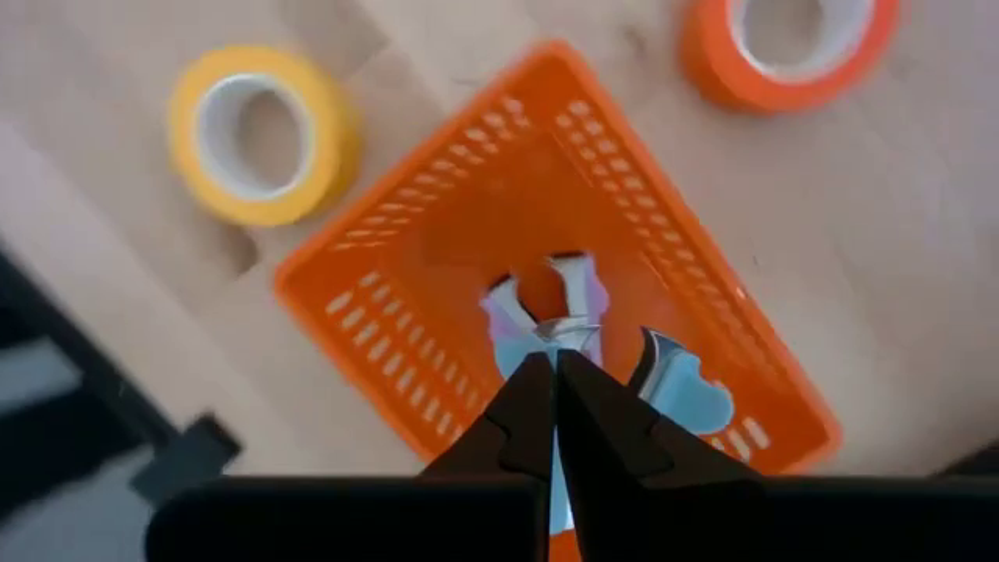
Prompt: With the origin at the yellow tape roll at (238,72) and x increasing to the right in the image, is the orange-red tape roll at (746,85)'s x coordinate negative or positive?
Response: positive

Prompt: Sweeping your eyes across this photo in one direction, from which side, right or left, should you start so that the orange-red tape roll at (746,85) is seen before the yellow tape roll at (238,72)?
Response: right

